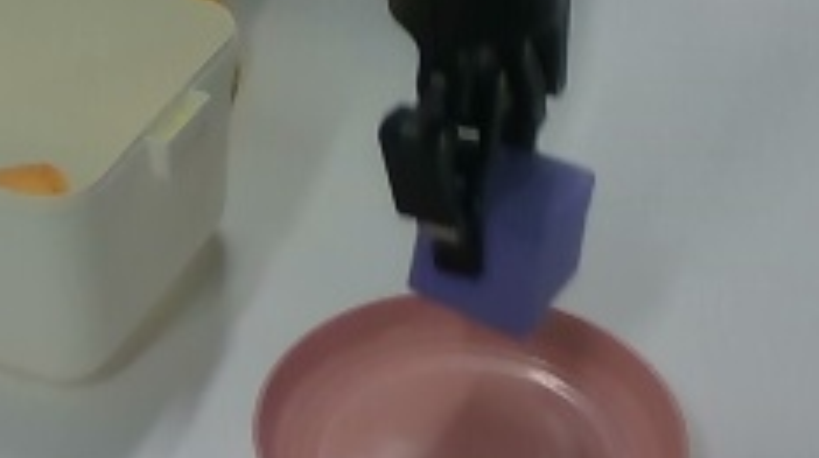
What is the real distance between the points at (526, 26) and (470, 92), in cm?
4.1
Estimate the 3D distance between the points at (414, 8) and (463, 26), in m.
0.022
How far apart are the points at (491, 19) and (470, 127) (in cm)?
6.4
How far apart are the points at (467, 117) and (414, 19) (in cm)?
5.3
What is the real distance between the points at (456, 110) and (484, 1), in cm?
5.5
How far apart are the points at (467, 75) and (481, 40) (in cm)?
2.3
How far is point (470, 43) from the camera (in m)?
0.882
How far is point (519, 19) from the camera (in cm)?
87.7
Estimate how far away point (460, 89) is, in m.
0.895
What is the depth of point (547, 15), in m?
0.886
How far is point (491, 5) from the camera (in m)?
0.870
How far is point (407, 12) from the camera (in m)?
0.890
